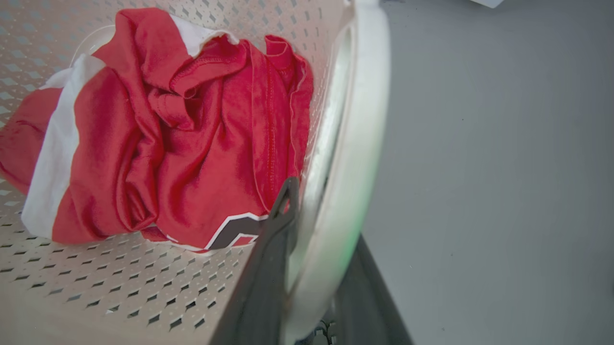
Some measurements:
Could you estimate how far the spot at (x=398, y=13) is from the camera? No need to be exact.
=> 17 inches
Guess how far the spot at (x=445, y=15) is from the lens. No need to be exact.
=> 17 inches
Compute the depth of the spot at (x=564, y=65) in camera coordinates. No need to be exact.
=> 17 inches
